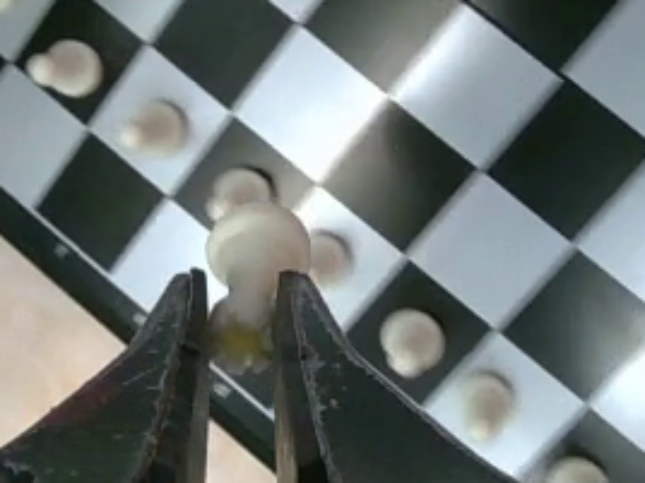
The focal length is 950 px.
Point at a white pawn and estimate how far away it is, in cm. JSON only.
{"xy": [66, 68], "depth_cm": 27.3}
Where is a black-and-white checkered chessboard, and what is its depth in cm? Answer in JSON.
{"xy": [634, 92], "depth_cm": 24.1}
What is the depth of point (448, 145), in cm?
25.4
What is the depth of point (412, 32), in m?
0.252
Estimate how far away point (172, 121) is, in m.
0.269
